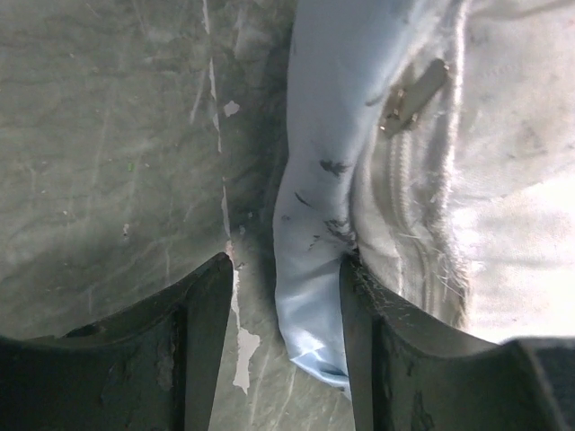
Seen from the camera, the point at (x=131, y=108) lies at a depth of 15.4 centimeters.
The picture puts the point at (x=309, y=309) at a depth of 18.8 centimeters.
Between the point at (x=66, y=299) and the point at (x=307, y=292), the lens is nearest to the point at (x=66, y=299).
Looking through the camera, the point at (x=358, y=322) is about 10.3 centimeters away.
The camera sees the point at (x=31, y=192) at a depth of 13.5 centimeters.
